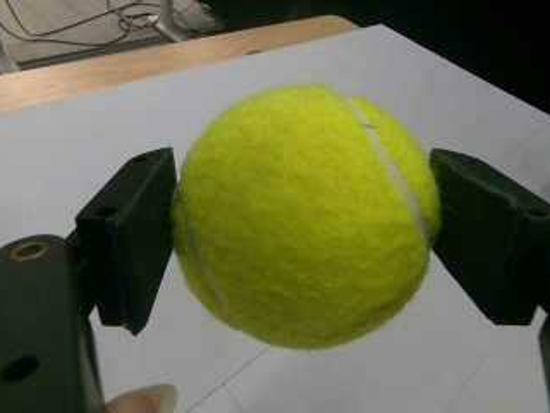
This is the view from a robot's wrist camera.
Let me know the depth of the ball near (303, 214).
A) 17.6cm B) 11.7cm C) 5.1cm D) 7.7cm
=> D)
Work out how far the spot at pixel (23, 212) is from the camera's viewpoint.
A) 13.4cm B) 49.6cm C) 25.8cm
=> C)
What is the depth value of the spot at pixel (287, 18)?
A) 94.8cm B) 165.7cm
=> B)
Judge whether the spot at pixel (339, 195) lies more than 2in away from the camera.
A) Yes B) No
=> A)
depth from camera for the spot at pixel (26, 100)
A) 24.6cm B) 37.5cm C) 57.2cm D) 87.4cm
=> B)
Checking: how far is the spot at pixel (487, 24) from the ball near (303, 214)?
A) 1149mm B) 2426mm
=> A)
